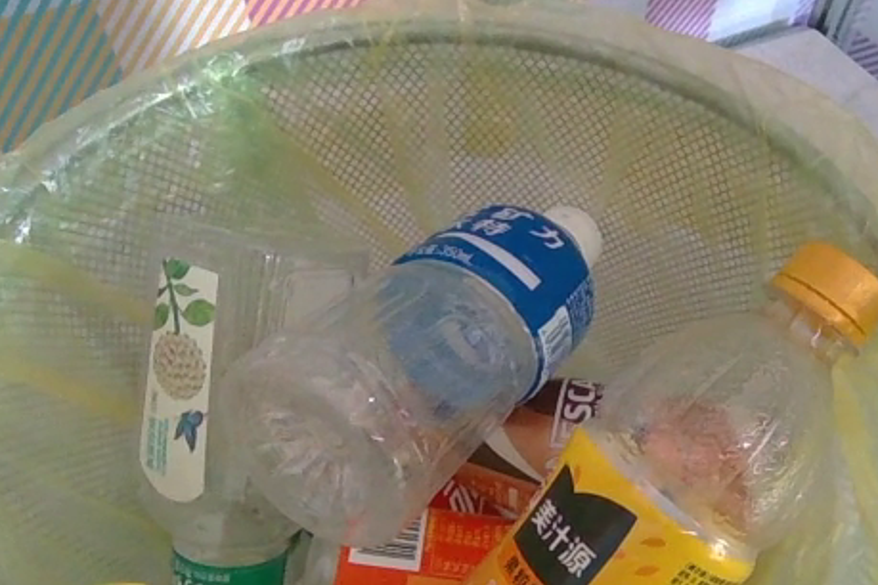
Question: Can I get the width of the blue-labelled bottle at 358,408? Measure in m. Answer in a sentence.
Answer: The blue-labelled bottle at 358,408 is approximately 0.060 m in width.

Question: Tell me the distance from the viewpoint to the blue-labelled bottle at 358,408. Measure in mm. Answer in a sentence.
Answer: In camera coordinates, the blue-labelled bottle at 358,408 has a depth of 200 mm.

